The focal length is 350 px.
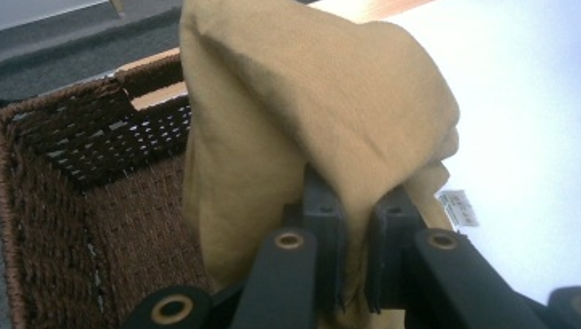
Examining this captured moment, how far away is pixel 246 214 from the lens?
11.2 centimetres

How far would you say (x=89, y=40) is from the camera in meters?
1.30

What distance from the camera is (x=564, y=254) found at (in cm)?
33.6

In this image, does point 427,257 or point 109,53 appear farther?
point 109,53

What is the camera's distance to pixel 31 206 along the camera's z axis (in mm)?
253

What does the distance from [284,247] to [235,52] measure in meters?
0.05

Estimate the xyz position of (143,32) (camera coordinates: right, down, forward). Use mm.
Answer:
(-548, -493, 1333)

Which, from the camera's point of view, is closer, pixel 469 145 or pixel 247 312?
pixel 247 312

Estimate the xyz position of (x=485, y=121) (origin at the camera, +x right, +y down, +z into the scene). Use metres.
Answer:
(0.239, -0.053, 0.412)

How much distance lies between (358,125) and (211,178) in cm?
4.8

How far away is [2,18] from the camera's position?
3.940ft

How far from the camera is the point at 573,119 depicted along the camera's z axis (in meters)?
0.42

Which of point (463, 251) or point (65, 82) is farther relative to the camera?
point (65, 82)

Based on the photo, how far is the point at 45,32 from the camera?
50.79 inches

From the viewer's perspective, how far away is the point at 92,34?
1302 millimetres

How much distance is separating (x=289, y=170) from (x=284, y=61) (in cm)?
3.2

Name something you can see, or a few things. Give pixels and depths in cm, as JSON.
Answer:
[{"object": "basket", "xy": [74, 182], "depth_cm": 34.1}]

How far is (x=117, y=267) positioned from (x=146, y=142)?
0.12m
